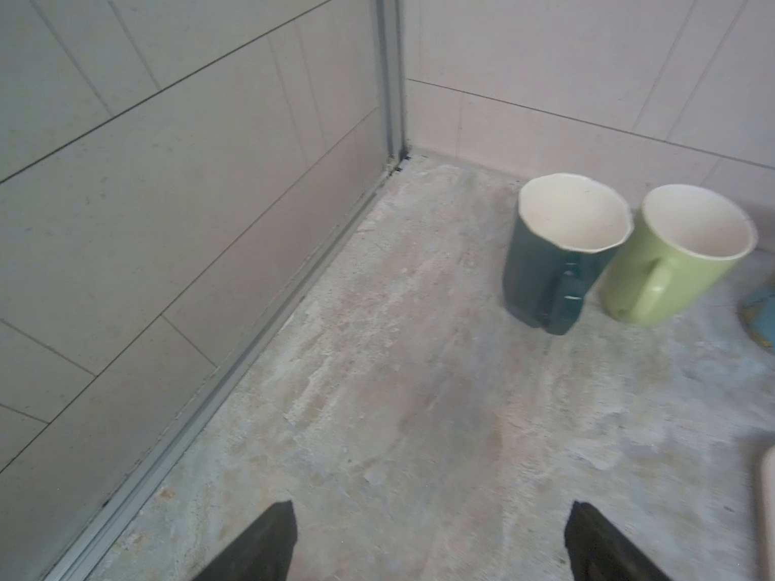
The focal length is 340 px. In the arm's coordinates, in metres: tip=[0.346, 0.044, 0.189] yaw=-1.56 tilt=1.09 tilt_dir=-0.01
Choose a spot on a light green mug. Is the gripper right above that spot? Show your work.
Light green mug: pixel (695, 233)
Going straight down, the gripper lands at: (416, 559)
Offset right in the picture ≈ 0.243 m
Offset up in the picture ≈ 0.220 m
Picture right, in the arm's axes = (cos(yaw), sin(yaw)) = (cos(-1.56), sin(-1.56)) = (0.011, -1.000)
Picture up, in the arm's axes = (-sin(yaw), cos(yaw)) = (1.000, 0.011)
Move = offset right × picture right + offset up × picture up = 0.243 × (0.011, -1.000) + 0.220 × (1.000, 0.011) = (0.223, -0.241) m
Target = tip + move = (0.346, 0.044) + (0.223, -0.241) = (0.569, -0.197) m
Distance to move = √(0.223² + (-0.241)²) = 0.328 m
Lined up (within 0.02 m)? 0.328 ≥ 0.02, so no
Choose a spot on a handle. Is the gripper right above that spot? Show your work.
Handle: pixel (661, 273)
Going straight down, the gripper lands at: (416, 559)
Offset right in the picture ≈ 0.179 m
Offset up in the picture ≈ 0.160 m
Picture right, in the arm's axes = (cos(yaw), sin(yaw)) = (cos(-1.56), sin(-1.56)) = (0.011, -1.000)
Picture up, in the arm's axes = (-sin(yaw), cos(yaw)) = (1.000, 0.011)
Move = offset right × picture right + offset up × picture up = 0.179 × (0.011, -1.000) + 0.160 × (1.000, 0.011) = (0.162, -0.177) m
Target = tip + move = (0.346, 0.044) + (0.162, -0.177) = (0.508, -0.133) m
Distance to move = √(0.162² + (-0.177)²) = 0.240 m
Lined up (within 0.02 m)? 0.240 ≥ 0.02, so no
